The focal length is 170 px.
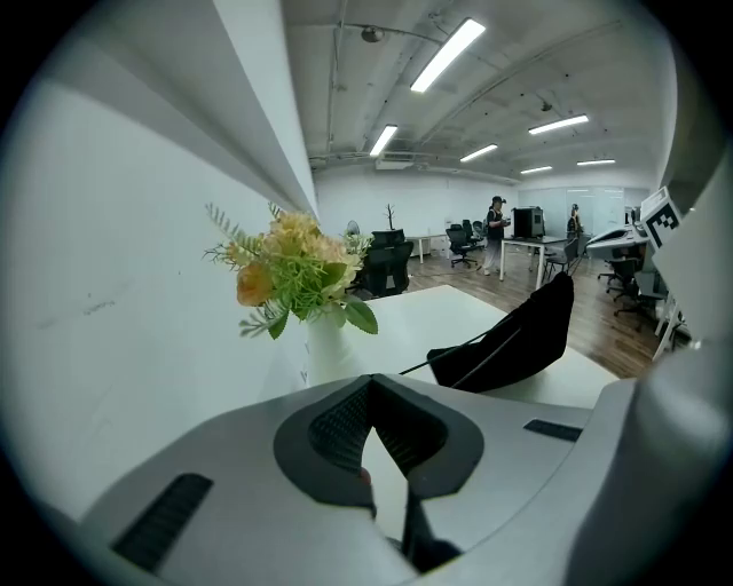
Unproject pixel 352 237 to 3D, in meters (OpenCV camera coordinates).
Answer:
(-0.018, -0.072, 0.225)

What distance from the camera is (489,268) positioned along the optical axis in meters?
2.85

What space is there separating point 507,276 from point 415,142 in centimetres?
366.8

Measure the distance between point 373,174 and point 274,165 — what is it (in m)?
4.11

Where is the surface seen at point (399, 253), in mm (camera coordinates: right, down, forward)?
(316, -361, 1610)

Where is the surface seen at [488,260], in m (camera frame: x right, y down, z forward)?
(2.270, -0.573, 2.791)

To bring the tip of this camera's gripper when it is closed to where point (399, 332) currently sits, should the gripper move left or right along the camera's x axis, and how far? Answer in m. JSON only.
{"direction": "right", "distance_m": 0.085}

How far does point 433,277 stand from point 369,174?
3104mm

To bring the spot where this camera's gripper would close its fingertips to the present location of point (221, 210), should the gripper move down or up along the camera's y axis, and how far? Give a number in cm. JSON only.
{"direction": "up", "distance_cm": 28.2}

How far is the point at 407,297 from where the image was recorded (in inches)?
27.56

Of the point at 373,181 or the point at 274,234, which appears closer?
the point at 274,234

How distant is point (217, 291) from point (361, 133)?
3887mm

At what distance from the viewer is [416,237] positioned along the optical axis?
422.5 centimetres

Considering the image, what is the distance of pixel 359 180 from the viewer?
155.96 inches

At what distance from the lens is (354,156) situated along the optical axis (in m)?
3.33

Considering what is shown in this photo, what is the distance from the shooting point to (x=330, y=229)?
420.1cm

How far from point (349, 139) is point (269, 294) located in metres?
4.13

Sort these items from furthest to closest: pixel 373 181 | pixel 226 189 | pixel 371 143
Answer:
pixel 373 181 > pixel 371 143 > pixel 226 189

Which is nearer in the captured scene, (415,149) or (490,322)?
(490,322)

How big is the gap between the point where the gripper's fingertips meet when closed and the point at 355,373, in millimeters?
146

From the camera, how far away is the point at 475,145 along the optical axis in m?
3.37

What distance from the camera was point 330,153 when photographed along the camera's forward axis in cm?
309.4

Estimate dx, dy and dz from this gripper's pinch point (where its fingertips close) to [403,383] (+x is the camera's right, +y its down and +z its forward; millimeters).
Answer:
(13, -1, -20)

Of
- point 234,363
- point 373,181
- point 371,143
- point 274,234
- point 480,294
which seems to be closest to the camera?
point 274,234

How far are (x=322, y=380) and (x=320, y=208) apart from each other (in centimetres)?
452.2

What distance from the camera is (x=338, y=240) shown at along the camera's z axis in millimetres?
211

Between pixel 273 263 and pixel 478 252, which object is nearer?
pixel 273 263
